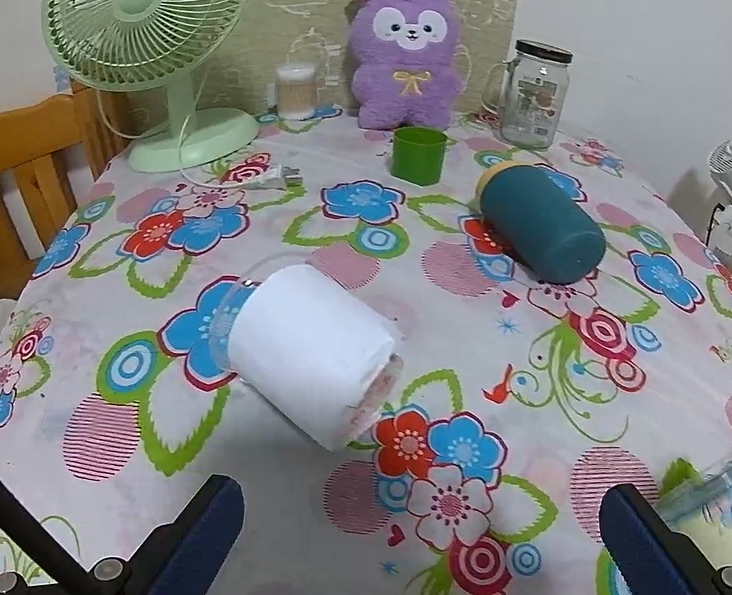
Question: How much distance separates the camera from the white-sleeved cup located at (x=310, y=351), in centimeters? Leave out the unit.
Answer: 17.7

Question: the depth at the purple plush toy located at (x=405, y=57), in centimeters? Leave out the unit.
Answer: 46.1

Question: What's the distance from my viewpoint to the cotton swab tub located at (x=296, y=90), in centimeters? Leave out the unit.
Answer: 52.0

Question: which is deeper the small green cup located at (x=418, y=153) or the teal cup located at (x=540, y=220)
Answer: small green cup

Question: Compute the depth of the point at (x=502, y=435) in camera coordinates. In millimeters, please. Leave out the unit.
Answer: 209

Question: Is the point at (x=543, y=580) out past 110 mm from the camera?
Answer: Yes.

